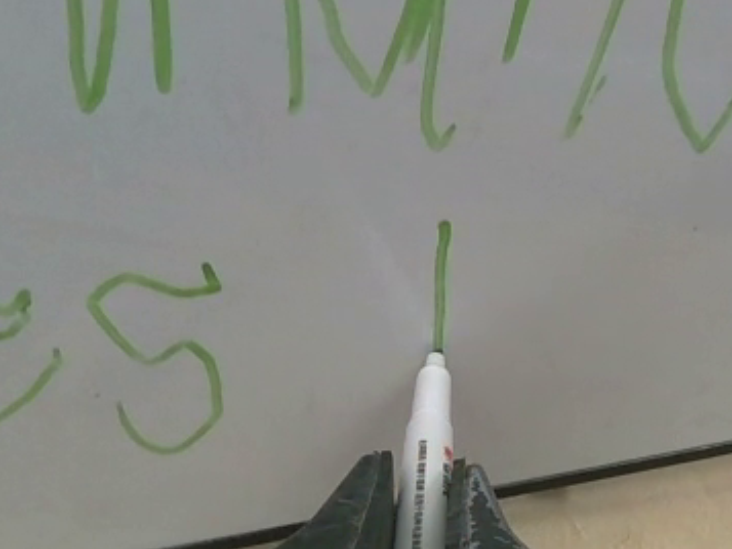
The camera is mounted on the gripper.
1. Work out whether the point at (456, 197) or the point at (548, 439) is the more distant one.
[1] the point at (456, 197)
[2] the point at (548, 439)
2
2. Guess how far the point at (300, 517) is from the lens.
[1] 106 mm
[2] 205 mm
1
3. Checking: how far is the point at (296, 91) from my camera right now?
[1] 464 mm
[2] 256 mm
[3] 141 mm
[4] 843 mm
3
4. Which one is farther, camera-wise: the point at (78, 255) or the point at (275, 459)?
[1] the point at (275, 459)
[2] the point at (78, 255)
1
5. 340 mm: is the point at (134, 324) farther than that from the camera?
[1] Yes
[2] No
2
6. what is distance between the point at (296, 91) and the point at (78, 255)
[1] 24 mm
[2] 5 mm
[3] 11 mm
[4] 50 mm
4
